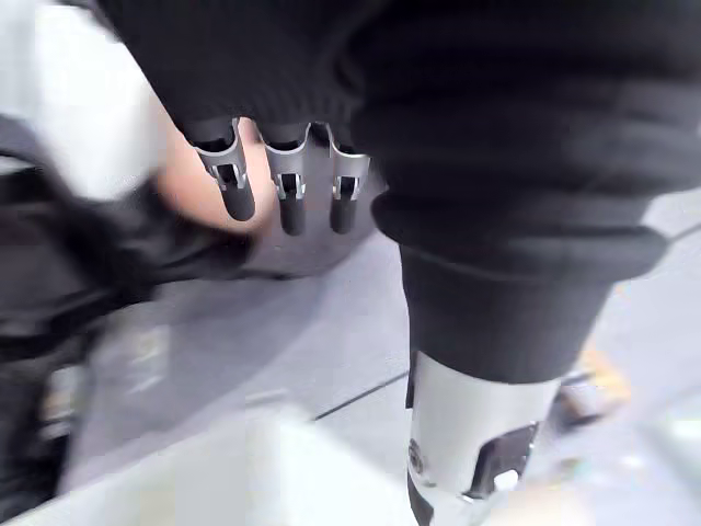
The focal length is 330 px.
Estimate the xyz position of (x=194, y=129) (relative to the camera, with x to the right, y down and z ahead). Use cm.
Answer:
(-5.4, -4.8, 11.0)

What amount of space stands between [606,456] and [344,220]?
0.486 meters

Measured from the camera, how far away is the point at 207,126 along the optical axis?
0.353 feet

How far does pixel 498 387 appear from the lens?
3.12 inches

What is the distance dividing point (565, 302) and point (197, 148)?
0.435 feet

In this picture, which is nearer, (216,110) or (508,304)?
(508,304)

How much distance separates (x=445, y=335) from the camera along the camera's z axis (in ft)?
0.247

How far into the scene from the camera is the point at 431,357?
85mm

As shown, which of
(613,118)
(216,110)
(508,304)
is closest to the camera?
(613,118)

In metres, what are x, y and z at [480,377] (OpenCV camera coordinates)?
(0.029, 0.025, 0.079)

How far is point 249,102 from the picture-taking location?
2.97 inches

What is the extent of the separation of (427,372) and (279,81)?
76 millimetres

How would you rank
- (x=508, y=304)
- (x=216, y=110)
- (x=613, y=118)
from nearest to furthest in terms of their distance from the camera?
(x=613, y=118), (x=508, y=304), (x=216, y=110)

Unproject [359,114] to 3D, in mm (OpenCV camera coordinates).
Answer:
(0, -30, 62)

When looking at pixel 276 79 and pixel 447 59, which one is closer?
pixel 447 59

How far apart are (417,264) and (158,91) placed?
81mm

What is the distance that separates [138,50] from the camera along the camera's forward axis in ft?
0.236

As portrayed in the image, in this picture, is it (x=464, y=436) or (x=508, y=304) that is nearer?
(x=508, y=304)

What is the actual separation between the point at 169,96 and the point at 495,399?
0.113m

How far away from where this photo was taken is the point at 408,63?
0.048 metres

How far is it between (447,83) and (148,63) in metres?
0.070

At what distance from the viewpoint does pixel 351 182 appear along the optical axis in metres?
0.160

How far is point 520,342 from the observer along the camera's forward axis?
67 mm
